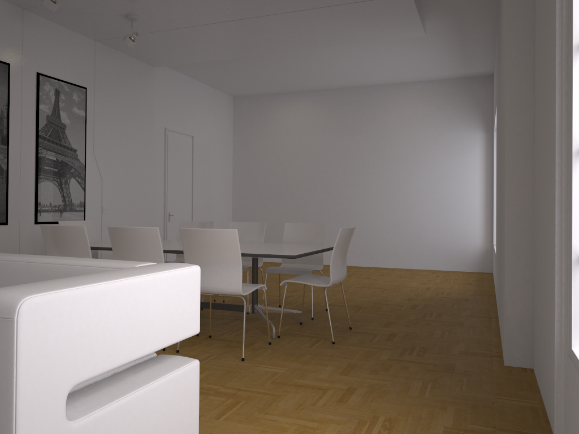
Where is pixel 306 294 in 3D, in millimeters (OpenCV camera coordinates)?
(211, 1118, 6352)

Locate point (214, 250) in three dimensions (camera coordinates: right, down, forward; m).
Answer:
(-0.54, 0.32, 3.59)

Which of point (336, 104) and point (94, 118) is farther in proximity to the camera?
point (336, 104)

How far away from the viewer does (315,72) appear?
8.78 metres

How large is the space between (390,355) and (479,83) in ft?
22.2

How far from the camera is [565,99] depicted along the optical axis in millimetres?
2023

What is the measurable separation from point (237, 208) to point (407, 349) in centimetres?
721

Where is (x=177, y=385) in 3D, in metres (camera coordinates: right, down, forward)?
(-0.39, 0.62, 1.73)

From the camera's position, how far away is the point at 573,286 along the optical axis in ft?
6.33

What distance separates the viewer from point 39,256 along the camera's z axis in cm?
209

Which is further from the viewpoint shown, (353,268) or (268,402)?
(353,268)

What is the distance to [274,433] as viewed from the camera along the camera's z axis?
93.4 inches

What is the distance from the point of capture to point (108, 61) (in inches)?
274

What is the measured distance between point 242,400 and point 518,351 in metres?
1.94

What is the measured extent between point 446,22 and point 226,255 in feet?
15.3

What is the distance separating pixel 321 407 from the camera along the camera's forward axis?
2.69 metres

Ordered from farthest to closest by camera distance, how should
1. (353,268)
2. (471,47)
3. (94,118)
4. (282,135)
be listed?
(282,135), (353,268), (471,47), (94,118)

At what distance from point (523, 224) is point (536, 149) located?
0.53m

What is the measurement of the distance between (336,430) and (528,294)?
5.86 feet

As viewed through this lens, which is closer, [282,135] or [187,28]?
[187,28]

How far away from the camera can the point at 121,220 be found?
7244 millimetres

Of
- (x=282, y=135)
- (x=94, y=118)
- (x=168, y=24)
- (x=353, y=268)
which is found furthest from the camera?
(x=282, y=135)

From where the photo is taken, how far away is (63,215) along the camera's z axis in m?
6.22
